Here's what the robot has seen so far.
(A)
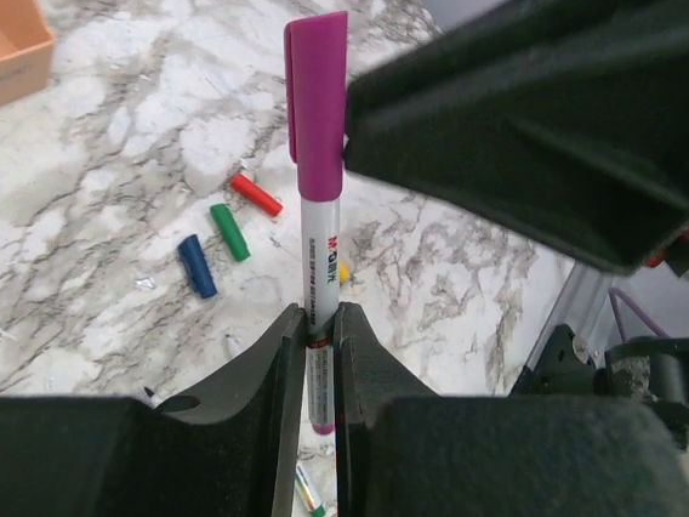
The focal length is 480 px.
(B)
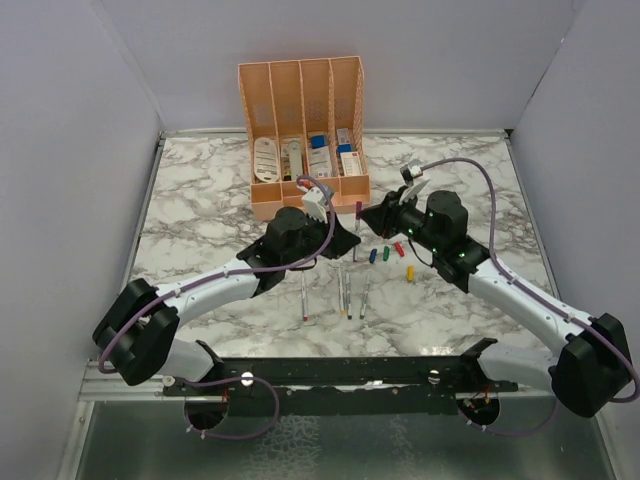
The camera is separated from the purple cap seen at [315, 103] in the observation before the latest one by 0.100 m.
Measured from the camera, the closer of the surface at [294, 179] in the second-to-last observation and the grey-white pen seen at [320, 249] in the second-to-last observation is the grey-white pen seen at [320, 249] in the second-to-last observation.
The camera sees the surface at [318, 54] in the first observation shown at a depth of 0.095 m.
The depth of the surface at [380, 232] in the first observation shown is 0.421 m.
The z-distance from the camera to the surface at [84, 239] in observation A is 0.278 m.
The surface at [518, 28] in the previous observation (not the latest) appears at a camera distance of 0.105 m.
